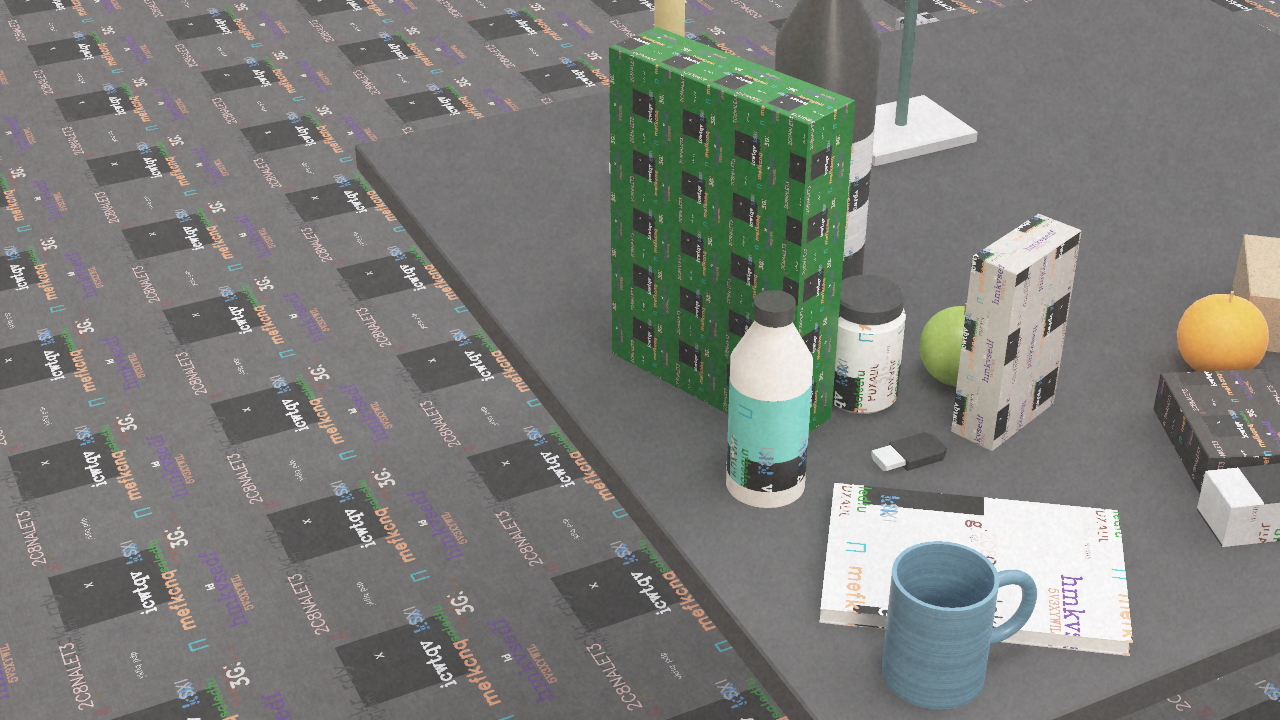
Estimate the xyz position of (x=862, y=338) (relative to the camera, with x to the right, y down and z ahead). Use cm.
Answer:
(17.4, -1.7, 137.0)

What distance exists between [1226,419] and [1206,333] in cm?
10.2

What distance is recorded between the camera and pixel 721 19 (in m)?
3.92

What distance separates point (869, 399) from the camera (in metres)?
1.40

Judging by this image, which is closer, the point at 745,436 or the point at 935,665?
the point at 935,665

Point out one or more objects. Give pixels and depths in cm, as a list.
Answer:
- bottle (769, 406): 126.4 cm
- plug (910, 452): 135.7 cm

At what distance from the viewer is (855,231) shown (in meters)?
1.53

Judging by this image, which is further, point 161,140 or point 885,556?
point 161,140

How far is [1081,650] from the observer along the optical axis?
1.19 meters

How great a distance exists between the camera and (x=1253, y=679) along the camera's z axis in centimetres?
218.6

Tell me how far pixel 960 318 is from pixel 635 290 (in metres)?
0.27

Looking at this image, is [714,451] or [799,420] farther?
[714,451]

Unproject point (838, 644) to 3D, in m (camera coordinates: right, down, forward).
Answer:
(0.135, 0.194, 1.192)

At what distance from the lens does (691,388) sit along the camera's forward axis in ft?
4.70

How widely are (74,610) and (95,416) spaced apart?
1.456ft

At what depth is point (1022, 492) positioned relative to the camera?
4.369ft

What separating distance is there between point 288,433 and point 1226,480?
1.64 m

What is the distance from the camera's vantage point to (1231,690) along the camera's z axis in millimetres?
2170
